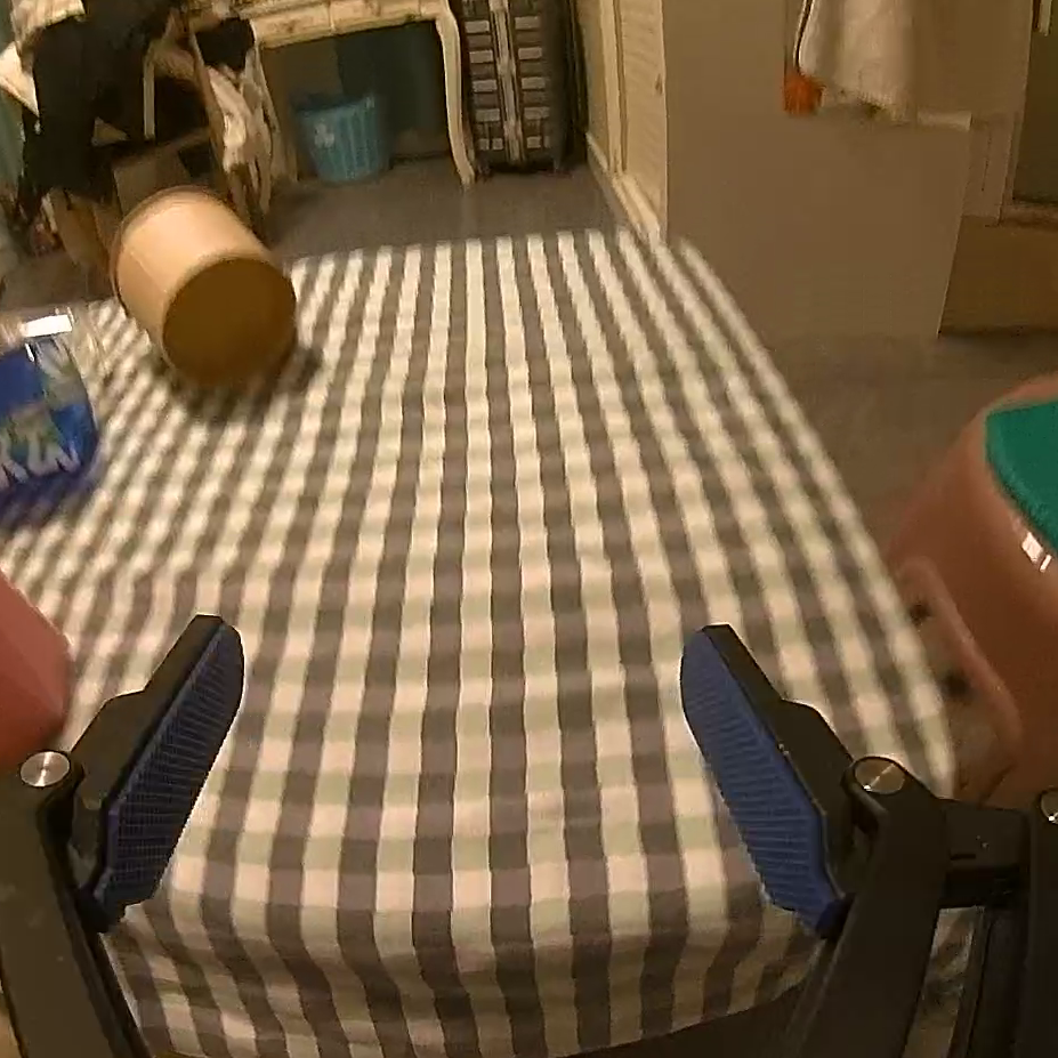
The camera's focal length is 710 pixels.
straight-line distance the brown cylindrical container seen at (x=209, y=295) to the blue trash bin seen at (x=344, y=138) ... 2164 millimetres
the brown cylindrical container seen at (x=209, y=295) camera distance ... 308 millimetres
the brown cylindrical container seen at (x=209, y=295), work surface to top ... 80 millimetres
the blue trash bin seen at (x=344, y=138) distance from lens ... 2223 millimetres
